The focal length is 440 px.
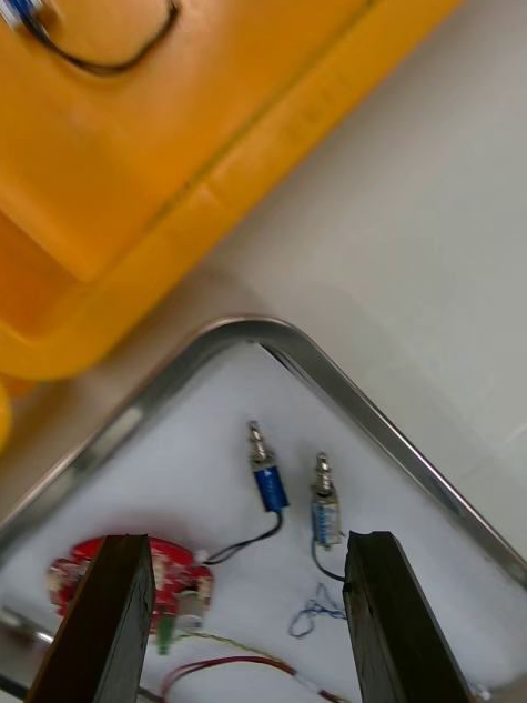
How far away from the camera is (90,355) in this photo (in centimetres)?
14.3

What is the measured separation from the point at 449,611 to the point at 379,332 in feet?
0.684

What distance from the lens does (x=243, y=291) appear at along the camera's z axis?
211 millimetres

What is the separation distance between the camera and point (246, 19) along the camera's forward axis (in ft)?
0.562

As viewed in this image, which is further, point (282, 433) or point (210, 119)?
point (282, 433)

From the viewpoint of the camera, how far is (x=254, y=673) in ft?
0.969

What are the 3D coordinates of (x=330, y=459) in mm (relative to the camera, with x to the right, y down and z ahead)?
(37, 60, 245)

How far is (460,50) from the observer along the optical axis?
187 millimetres

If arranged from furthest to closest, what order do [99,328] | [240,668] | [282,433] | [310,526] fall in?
[240,668]
[310,526]
[282,433]
[99,328]

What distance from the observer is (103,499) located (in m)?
0.235

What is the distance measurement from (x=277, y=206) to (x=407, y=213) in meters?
0.063

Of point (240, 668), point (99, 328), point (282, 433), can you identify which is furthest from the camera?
point (240, 668)

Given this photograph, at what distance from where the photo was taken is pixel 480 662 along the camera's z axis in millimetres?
316

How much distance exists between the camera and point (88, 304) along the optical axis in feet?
0.453

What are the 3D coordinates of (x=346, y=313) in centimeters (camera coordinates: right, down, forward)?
(4.2, -1.9, 22.2)

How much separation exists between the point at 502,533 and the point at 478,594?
47mm

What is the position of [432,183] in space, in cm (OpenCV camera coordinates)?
(8.0, -7.9, 20.5)

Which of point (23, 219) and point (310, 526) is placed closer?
point (23, 219)

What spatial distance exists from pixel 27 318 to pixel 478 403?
23.2cm

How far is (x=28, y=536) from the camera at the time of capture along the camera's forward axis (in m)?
0.236

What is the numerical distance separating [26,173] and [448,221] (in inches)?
7.65

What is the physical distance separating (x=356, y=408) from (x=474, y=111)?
5.74 inches

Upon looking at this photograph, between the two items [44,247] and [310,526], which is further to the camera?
[310,526]
